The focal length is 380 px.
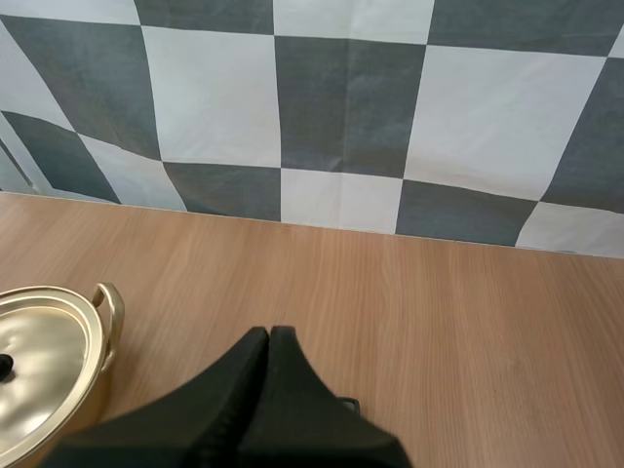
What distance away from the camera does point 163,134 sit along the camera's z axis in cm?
48.1

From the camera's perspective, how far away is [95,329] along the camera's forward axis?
339mm

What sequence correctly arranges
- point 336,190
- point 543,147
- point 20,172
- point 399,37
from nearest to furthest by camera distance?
1. point 399,37
2. point 543,147
3. point 336,190
4. point 20,172

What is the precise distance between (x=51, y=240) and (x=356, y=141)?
42.6 cm

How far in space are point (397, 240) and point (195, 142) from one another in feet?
0.95

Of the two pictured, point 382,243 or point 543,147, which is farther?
point 382,243

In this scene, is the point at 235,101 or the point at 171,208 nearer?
the point at 235,101

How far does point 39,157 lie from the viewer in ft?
2.07

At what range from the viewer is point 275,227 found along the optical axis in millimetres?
519

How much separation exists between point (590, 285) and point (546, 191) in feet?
0.43

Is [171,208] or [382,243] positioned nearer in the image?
[382,243]

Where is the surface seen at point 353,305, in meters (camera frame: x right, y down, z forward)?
(0.045, 0.078, 0.435)

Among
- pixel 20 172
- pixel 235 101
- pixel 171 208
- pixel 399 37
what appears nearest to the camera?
pixel 399 37

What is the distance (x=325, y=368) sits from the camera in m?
0.39

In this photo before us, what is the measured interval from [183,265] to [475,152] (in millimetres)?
371

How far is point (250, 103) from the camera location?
441 millimetres

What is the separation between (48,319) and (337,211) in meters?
0.34

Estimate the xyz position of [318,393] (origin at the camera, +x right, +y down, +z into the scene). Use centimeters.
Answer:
(0.1, 3.1, 7.5)

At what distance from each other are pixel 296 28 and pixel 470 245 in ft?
1.09

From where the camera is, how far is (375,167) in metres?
0.46

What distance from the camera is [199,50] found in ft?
1.35

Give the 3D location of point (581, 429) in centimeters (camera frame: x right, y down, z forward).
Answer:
(24.6, 17.6, 34.4)

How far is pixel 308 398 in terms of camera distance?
72 millimetres
